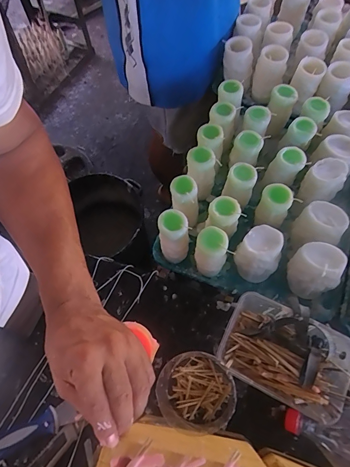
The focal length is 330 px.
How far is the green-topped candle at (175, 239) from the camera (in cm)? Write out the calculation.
Edge pixels: (170, 208), (176, 264)
Actual span ≈ 10.1 cm
Span in the image = √((176 - 170)² + (264 - 208)²) = 56 px
Distance = focal length · actual span / span in the image = 330 · 10.1 / 56 = 59.5 cm
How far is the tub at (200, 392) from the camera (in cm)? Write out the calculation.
Edge pixels: (196, 351), (197, 432)
Actual span ≈ 11.0 cm
Span in the image = √((197 - 196)² + (432 - 351)²) = 81 px
Distance = focal length · actual span / span in the image = 330 · 11.0 / 81 = 44.8 cm
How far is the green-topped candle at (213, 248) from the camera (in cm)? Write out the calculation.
Edge pixels: (215, 226), (207, 277)
Actual span ≈ 9.1 cm
Span in the image = √((215 - 207)² + (277 - 226)²) = 52 px
Distance = focal length · actual span / span in the image = 330 · 9.1 / 52 = 57.8 cm
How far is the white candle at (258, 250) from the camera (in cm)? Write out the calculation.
Edge pixels: (258, 225), (258, 283)
Actual span ≈ 10.2 cm
Span in the image = 283 - 225 = 58 px
Distance = focal length · actual span / span in the image = 330 · 10.2 / 58 = 58.0 cm
